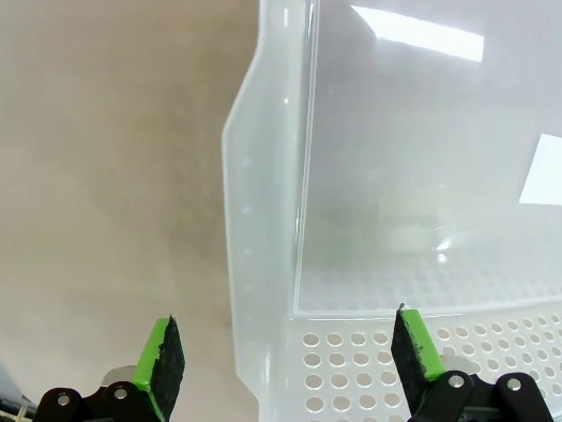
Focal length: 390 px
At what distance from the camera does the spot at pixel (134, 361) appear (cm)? 22.2 cm
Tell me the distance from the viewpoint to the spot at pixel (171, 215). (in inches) 6.4 in
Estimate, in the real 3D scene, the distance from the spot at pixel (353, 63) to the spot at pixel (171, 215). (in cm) 9.7 cm
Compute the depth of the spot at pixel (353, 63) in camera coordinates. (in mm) 130 mm
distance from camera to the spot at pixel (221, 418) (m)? 0.260 m
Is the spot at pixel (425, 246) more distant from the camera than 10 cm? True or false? true
